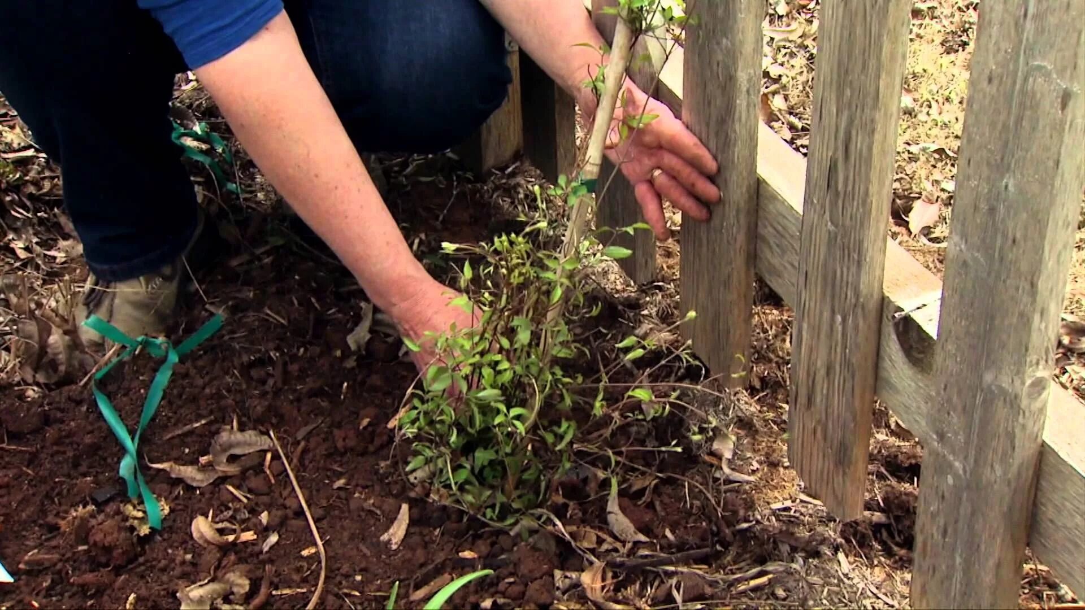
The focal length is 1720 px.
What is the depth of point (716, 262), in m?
1.53
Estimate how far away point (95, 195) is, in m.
1.62
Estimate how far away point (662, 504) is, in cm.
150.0
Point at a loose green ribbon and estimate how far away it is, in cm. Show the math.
Position in the image: (149, 404)
Endpoints: (149, 339), (149, 523)
Apparent size = 523 − 339 = 184 px
Physical size ≈ 17.0 cm
Depth = focal length × physical size ÷ apparent size = 1720 × 17.0 ÷ 184 = 158.9 cm
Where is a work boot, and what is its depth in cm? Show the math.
Position in the image: (135, 301)
Endpoints: (79, 336), (202, 231)
Apparent size = √((202 − 79)² + (336 − 231)²) = 162 px
Physical size ≈ 15.8 cm
Depth = focal length × physical size ÷ apparent size = 1720 × 15.8 ÷ 162 = 167.8 cm
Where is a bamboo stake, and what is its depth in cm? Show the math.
Position in the image: (599, 137)
Endpoints: (556, 317), (627, 15)
Apparent size = √((627 − 556)² + (317 − 15)²) = 310 px
Physical size ≈ 24.8 cm
Depth = focal length × physical size ÷ apparent size = 1720 × 24.8 ÷ 310 = 137.6 cm
